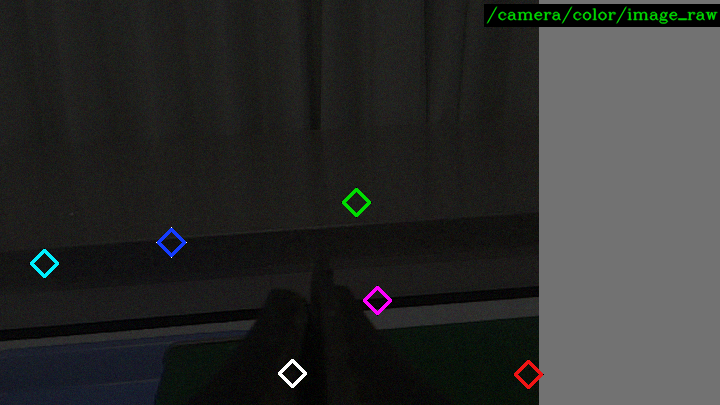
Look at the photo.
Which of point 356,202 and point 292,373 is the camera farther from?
point 356,202
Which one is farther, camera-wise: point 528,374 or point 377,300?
point 377,300
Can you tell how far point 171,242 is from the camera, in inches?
23.7
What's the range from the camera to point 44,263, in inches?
23.9
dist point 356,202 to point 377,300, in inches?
4.6
